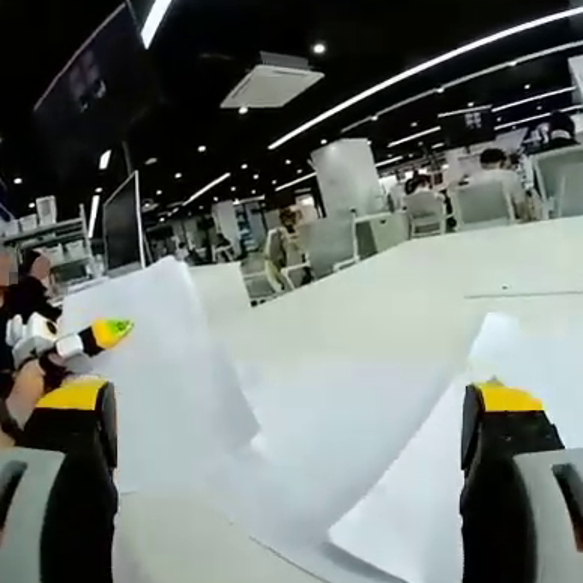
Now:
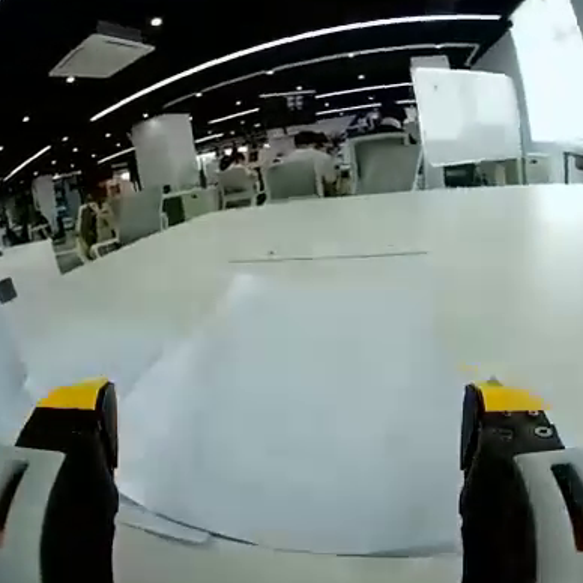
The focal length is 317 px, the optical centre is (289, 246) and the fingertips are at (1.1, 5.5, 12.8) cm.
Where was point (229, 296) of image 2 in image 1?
[482, 341]
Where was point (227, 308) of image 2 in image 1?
[485, 355]
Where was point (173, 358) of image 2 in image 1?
[439, 412]
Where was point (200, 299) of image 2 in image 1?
[443, 342]
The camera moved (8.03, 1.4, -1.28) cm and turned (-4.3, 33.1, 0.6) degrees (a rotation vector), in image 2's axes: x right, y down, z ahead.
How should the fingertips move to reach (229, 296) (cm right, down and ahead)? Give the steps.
Match in image 1: (482, 341)
Lens distortion: too large to triangulate
Depth by eye ~ 36.5 cm
Right of the camera ~ -7.1 cm
Down from the camera ~ 6.0 cm
From the fingertips = (right, down, depth) - fingertips = (-7.1, 6.0, 36.5) - (1.1, 5.5, 12.8) = (-8.2, 0.5, 23.7) cm
Would closing now pinch that exact spot? no
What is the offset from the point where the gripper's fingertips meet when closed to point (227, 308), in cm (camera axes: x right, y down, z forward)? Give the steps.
Match in image 1: (485, 355)
Lens distortion: too large to triangulate
Depth by eye ~ 33.4 cm
Right of the camera ~ -6.7 cm
Down from the camera ~ 6.8 cm
From the fingertips = (right, down, depth) - fingertips = (-6.7, 6.8, 33.4) - (1.1, 5.5, 12.8) = (-7.8, 1.3, 20.6) cm
Would closing now pinch that exact spot? no
